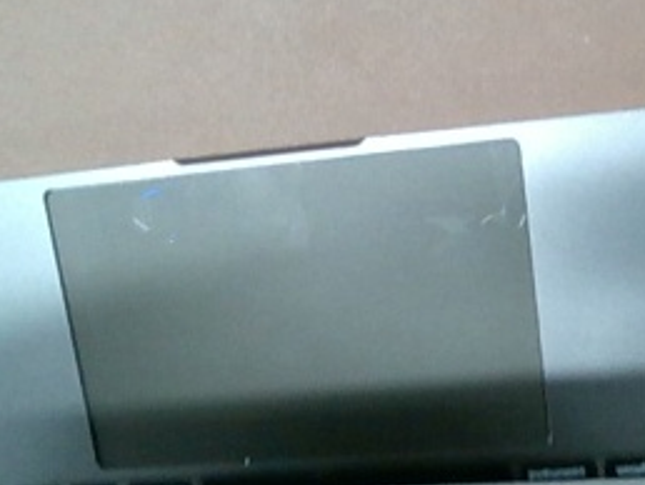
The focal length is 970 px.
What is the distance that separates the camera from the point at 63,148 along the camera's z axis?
291mm

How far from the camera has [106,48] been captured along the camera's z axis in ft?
0.927

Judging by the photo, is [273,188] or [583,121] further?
[273,188]

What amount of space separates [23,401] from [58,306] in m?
0.033

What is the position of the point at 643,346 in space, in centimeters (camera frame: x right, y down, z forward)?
(8.5, 2.7, 24.7)

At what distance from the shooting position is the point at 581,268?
0.815ft

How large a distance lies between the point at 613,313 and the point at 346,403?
0.079m

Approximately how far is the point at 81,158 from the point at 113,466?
0.091m

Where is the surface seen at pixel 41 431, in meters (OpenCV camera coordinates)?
(-0.083, 0.057, 0.302)

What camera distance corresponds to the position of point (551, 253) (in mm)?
250

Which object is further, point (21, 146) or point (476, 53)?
point (21, 146)

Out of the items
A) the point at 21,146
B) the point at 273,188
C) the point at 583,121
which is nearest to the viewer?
the point at 583,121

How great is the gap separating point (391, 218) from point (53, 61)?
106 millimetres

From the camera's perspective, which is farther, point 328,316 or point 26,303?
point 26,303

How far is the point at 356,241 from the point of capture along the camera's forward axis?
0.264m

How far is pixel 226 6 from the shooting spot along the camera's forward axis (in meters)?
0.271

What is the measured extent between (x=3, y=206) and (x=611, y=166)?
0.171 meters

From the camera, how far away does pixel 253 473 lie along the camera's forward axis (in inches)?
11.20

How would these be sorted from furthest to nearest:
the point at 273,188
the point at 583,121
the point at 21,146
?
the point at 21,146
the point at 273,188
the point at 583,121

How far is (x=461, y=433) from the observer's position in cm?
26.5

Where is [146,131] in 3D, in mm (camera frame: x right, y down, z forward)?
(-48, -31, 283)

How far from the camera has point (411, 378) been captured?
0.874 ft

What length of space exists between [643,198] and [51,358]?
17.6 cm
